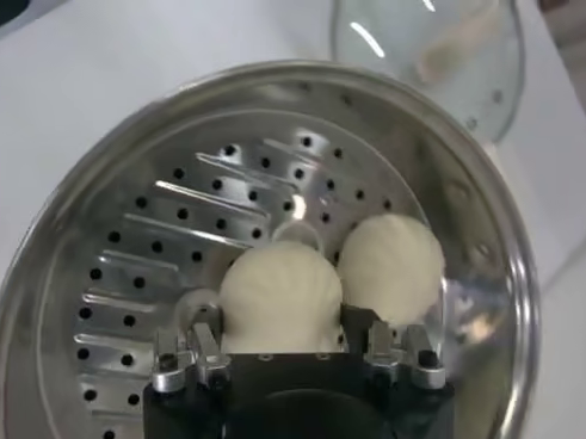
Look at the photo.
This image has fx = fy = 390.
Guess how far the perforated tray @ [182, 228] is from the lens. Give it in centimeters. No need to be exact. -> 24 centimeters
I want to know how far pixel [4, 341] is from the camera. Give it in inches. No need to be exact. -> 6 inches
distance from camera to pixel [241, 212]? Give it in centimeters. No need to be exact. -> 26 centimeters
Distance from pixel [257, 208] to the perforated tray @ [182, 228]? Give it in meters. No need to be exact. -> 0.05 meters
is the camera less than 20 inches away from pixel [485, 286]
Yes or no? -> yes
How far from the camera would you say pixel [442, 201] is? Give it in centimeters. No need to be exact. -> 29 centimeters
